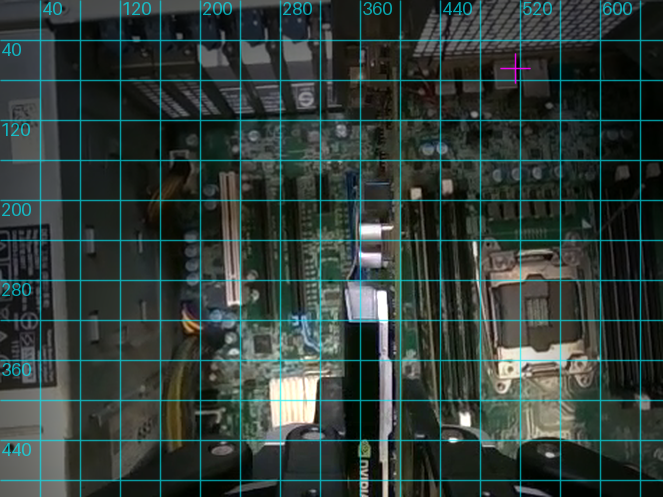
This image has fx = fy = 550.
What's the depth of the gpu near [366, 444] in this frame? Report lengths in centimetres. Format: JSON {"estimate_cm": 14.6}
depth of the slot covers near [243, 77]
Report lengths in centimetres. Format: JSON {"estimate_cm": 28.7}
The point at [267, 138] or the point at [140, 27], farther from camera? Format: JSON {"estimate": "point at [267, 138]"}
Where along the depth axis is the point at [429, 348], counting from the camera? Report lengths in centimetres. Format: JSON {"estimate_cm": 36.3}
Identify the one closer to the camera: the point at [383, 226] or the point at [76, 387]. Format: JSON {"estimate": "point at [383, 226]"}
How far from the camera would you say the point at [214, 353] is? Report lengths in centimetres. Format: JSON {"estimate_cm": 36.3}
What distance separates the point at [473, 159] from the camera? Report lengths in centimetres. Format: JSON {"estimate_cm": 36.4}
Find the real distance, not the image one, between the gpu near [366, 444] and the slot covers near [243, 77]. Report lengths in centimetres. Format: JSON {"estimate_cm": 20.8}
